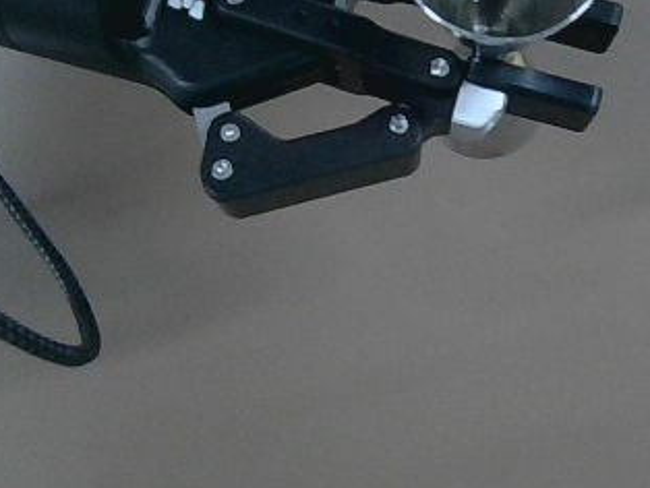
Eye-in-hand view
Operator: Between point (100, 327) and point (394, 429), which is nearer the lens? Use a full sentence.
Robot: Of point (100, 327) and point (394, 429), the one nearer the lens is point (394, 429).
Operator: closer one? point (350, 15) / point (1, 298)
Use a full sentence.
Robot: In the depth comparison of point (350, 15) and point (1, 298), the closer one is point (350, 15).
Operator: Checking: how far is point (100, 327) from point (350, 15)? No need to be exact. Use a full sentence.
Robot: In the real scene, point (100, 327) and point (350, 15) are separated by 369 millimetres, point to point.
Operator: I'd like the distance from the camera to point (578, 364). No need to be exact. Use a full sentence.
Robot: Point (578, 364) lies at roughly 485 millimetres from the camera.
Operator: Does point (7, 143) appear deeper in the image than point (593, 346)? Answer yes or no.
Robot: Yes.
